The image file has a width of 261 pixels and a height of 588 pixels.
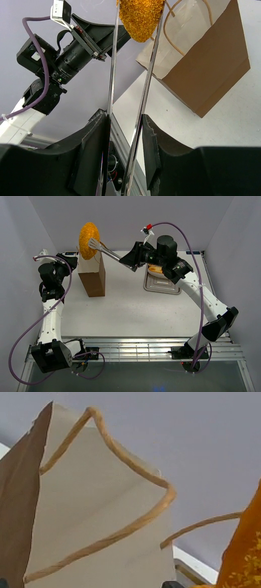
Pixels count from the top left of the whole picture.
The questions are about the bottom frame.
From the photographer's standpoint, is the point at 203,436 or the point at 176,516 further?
the point at 176,516

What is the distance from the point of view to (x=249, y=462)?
2.181 ft

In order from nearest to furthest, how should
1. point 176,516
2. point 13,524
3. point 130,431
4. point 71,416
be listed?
point 13,524 < point 71,416 < point 130,431 < point 176,516

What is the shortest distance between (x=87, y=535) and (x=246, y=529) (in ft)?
0.64

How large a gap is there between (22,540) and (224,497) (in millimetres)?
557

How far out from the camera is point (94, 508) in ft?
1.11

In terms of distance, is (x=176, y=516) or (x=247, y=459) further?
(x=176, y=516)

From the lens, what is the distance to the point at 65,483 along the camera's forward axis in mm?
307

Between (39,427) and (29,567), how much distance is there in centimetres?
11.7

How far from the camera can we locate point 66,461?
11.61 inches

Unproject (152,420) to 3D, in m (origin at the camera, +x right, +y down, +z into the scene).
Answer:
(0.031, -0.099, 0.602)

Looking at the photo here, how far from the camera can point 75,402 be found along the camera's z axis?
579 millimetres

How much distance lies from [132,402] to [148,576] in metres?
0.33

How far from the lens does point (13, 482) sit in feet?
0.89

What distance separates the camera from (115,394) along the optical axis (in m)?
0.57

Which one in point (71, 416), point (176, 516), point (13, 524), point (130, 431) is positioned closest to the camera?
point (13, 524)

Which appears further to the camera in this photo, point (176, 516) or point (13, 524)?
point (176, 516)

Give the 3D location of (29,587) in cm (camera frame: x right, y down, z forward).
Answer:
(-5.2, 5.0, 19.8)

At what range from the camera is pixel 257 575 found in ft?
0.52

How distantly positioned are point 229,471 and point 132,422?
18.9 centimetres

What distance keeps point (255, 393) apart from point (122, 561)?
35.9 centimetres

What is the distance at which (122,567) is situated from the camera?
1.021ft

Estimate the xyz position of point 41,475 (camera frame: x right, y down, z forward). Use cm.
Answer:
(-5.5, -0.9, 24.5)
